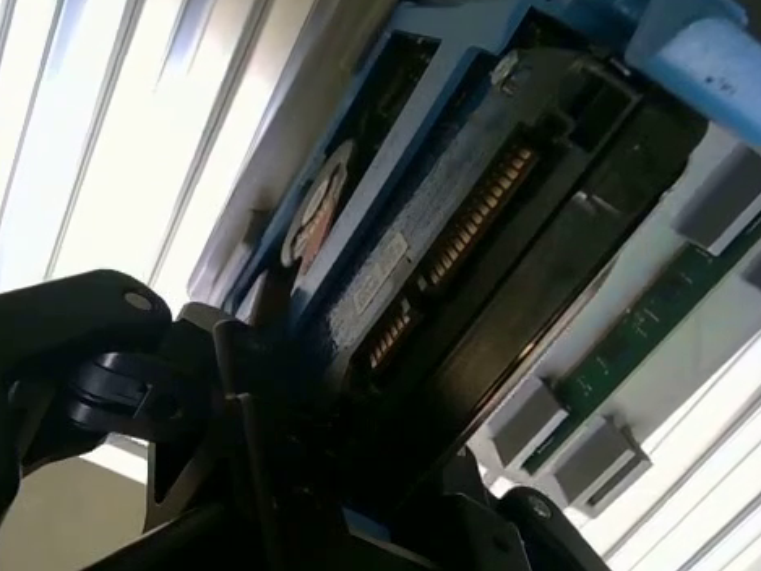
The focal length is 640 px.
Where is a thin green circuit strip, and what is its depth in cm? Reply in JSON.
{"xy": [695, 270], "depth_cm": 23.4}
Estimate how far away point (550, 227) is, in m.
0.09
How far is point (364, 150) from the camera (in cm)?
15.8
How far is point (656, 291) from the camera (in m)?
0.25
